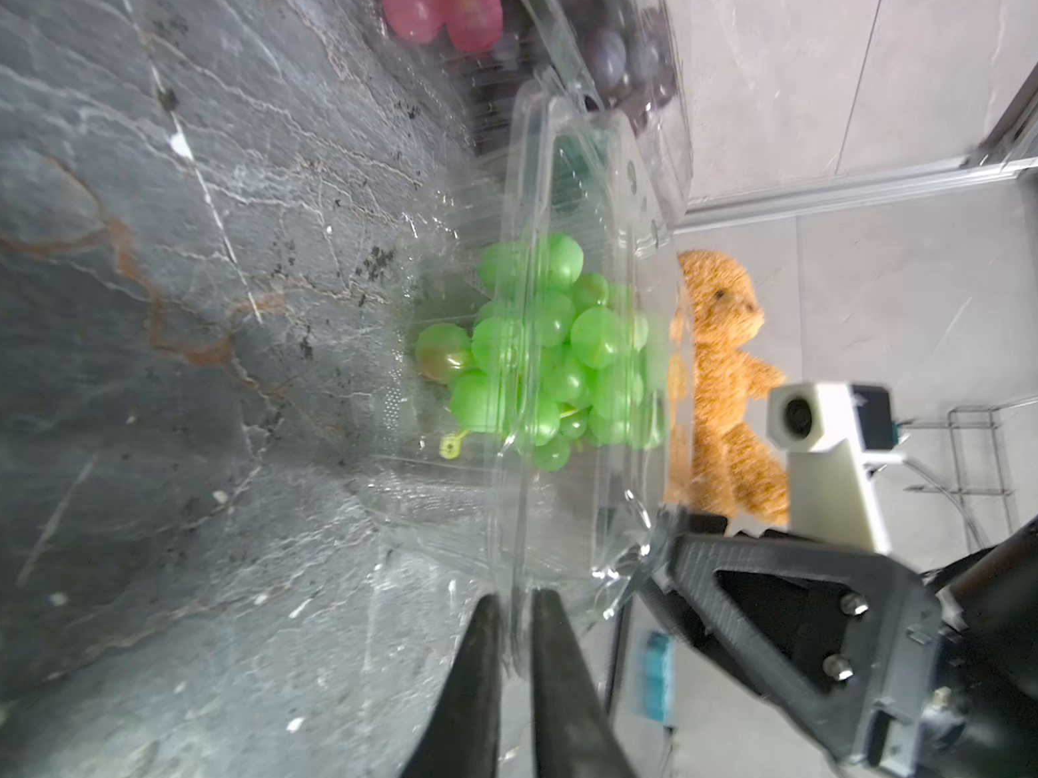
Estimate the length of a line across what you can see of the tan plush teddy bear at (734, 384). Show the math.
Actual span ≈ 26.6 cm
Opposite edges: (729, 257), (740, 509)
Span in the image = sqrt((740 - 729)^2 + (509 - 257)^2) = 252 px
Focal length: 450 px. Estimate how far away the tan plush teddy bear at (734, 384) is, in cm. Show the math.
Distance = focal length * actual span / span in the image = 450 * 26.6 / 252 = 47.5 cm
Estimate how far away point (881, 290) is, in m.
0.62
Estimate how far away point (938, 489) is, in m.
0.55
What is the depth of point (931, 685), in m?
0.16
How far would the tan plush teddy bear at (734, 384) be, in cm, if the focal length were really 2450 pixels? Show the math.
Distance = focal length * actual span / span in the image = 2450 * 26.6 / 252 = 258.6 cm
